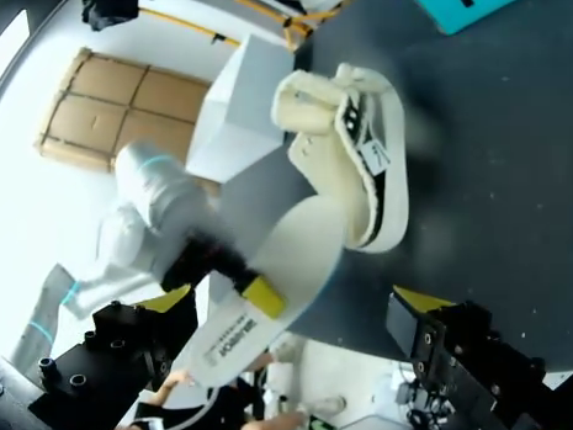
Input: What's the distance from my viewpoint to the spot at pixel (500, 73) (millimetres)? Just the number.
Output: 173
Input: Kindly provide the distance between the insole located at (270, 266) and the spot at pixel (399, 73). Give it in millimetres. Just the number.
Output: 308
Input: please estimate depth for the shoe located at (354, 149)
Give it in millimetres. Just the number.
Output: 239
Input: Measured from the camera, is the spot at pixel (141, 165) farther than the insole located at (270, 266)? Yes or no?
Output: yes
Input: How far back from the lens is the spot at pixel (399, 73) (millimetres)? Just the number.
Output: 302
Input: Could you tell me how far apart the shoe located at (354, 149) and the spot at pixel (132, 120) really are (millimetres)? Just the number.
Output: 1588
